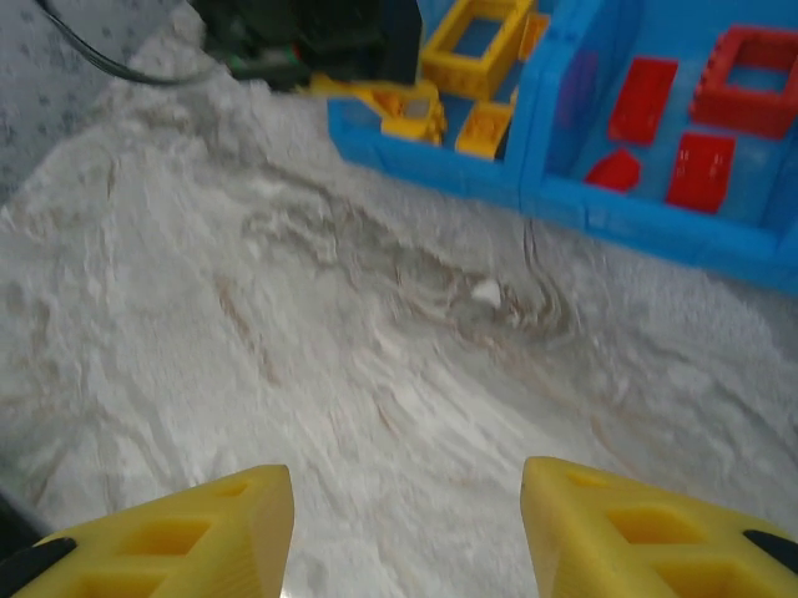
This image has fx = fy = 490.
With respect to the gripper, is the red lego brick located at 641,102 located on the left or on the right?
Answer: Right.
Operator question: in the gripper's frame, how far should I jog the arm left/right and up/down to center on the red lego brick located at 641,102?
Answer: Right 17.1 cm / up 5.2 cm.
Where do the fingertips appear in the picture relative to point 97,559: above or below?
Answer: Above.
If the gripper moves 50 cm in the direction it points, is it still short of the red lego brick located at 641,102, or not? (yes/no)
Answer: No.
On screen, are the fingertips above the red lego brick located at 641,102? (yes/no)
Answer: No.
